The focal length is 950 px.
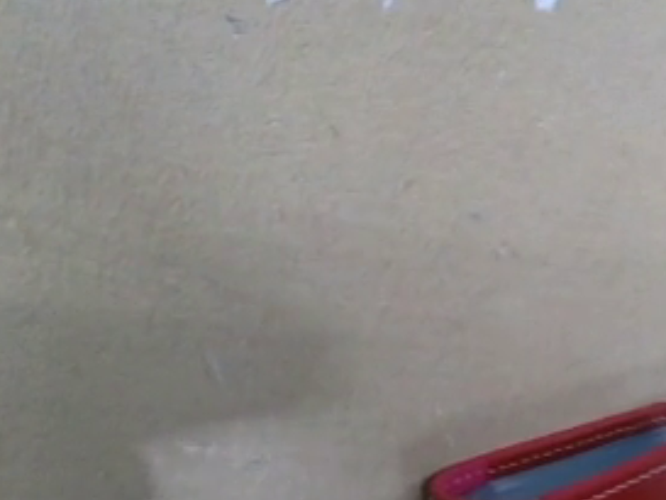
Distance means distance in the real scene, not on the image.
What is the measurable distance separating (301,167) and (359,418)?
0.05 metres

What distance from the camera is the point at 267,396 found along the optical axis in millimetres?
162

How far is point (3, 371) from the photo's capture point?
13.9cm

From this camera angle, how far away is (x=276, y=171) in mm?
154

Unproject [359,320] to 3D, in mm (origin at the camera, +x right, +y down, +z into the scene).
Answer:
(5, 13, 168)

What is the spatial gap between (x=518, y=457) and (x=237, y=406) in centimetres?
6.4

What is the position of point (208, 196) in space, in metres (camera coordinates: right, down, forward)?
(-0.019, -0.008, 0.149)

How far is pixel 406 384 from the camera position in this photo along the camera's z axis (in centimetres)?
17.7

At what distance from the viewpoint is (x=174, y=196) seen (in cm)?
14.7

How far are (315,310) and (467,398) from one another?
4.1 centimetres

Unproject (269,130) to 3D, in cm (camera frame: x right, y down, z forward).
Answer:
(-1.0, -1.8, 15.2)

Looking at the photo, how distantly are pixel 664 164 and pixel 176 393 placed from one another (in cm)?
11.2

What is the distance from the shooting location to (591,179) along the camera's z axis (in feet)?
0.62

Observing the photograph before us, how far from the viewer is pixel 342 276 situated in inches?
6.47

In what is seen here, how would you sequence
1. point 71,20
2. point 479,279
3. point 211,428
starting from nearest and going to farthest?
point 71,20 → point 211,428 → point 479,279

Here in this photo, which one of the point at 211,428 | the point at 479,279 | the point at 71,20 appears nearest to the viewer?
the point at 71,20

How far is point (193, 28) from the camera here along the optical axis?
0.14 meters

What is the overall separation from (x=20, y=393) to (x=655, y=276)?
133 millimetres

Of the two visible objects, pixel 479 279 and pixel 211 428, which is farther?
pixel 479 279

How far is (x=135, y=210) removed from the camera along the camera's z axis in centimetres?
14.4

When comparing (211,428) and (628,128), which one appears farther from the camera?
(628,128)

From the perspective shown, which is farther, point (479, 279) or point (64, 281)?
point (479, 279)

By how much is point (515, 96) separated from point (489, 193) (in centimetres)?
1.8
